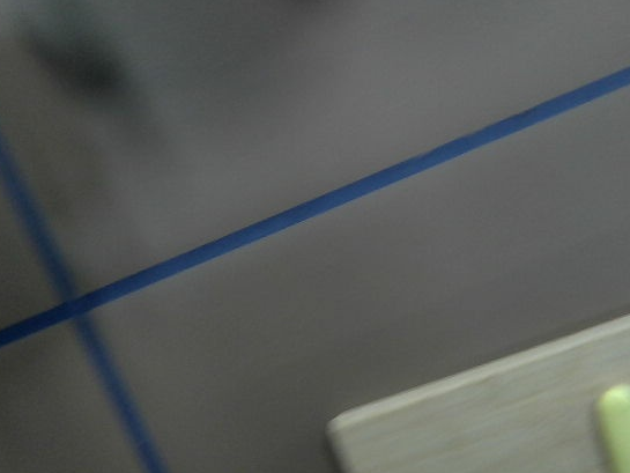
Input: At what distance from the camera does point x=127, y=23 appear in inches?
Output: 12.1 inches
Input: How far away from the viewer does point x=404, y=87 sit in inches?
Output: 11.9 inches
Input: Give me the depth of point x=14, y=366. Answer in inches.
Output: 11.7 inches
